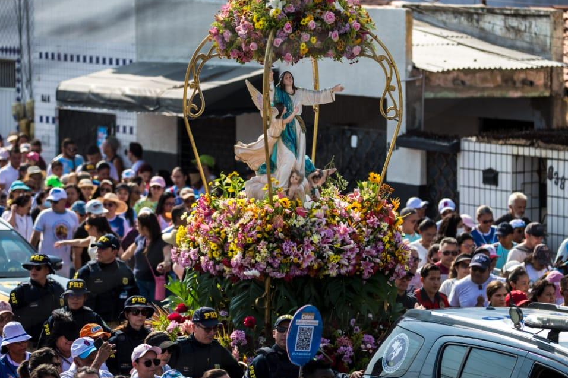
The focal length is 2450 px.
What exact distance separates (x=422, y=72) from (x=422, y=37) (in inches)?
159

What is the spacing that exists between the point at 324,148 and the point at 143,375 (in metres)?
21.4

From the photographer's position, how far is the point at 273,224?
754 inches

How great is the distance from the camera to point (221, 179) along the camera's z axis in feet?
69.5

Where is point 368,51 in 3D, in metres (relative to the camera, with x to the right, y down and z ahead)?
(1.17, -1.91, 34.18)

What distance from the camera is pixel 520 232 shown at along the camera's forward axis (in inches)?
1079

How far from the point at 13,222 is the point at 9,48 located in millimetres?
23167

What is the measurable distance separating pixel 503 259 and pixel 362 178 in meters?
9.64

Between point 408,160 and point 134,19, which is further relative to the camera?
point 134,19

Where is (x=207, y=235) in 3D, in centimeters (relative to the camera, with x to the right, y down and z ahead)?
(-62, 38, 1968)

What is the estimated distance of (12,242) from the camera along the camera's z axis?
88.3ft

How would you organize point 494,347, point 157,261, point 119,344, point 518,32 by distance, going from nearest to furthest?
point 494,347 → point 119,344 → point 157,261 → point 518,32

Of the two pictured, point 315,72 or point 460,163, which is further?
point 460,163

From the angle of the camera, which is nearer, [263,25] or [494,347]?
[494,347]

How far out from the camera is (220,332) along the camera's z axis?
19616mm

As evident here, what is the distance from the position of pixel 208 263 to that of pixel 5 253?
7.35 meters

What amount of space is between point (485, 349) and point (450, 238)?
413 inches

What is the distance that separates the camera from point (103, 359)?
16.3 m

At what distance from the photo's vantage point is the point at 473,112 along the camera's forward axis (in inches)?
1526

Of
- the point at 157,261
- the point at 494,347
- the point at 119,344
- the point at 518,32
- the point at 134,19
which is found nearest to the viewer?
the point at 494,347

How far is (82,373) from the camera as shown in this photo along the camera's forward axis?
14900mm

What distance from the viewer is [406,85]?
3433 centimetres

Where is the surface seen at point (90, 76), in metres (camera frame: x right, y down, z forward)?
(-3.56, -2.06, 45.00)
